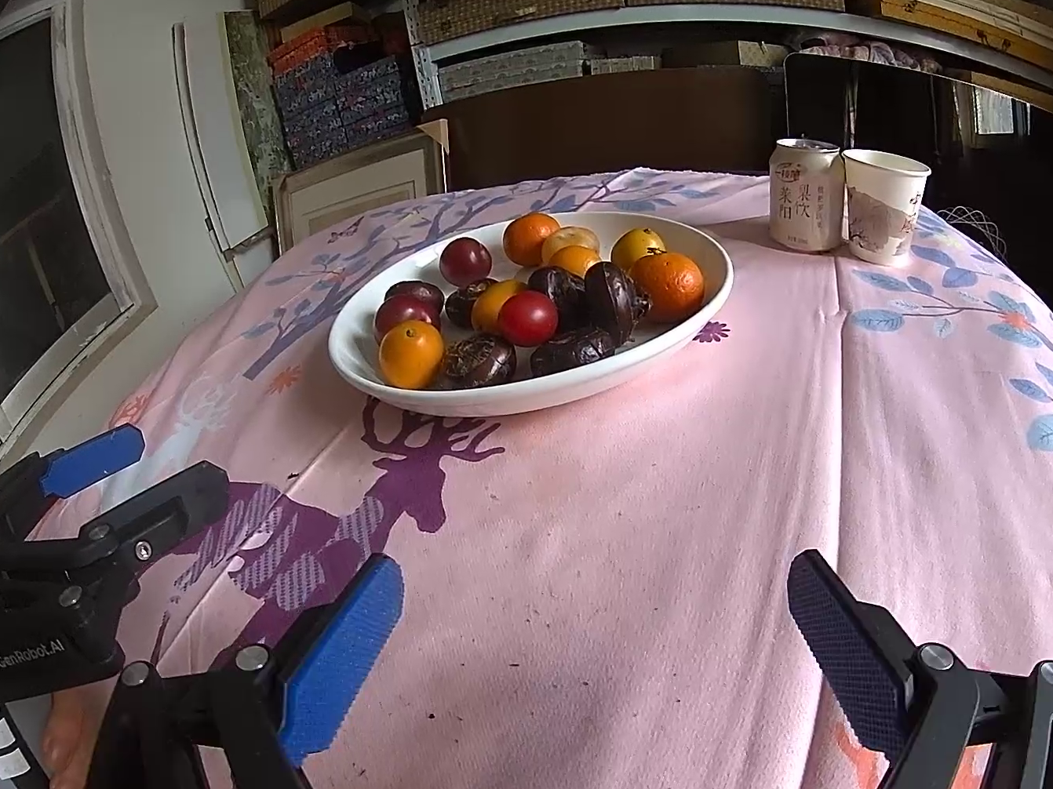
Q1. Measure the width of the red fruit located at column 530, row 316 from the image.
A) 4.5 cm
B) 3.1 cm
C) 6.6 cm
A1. B) 3.1 cm

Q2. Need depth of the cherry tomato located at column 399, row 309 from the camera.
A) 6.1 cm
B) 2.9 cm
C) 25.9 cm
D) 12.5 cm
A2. C) 25.9 cm

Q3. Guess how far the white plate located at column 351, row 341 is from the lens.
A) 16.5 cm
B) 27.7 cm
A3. B) 27.7 cm

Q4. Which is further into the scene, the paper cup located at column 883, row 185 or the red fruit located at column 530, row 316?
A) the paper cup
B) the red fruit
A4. A) the paper cup

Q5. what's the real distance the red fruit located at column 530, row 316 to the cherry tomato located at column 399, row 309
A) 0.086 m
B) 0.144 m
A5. A) 0.086 m

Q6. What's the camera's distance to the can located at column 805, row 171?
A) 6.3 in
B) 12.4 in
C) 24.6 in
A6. B) 12.4 in

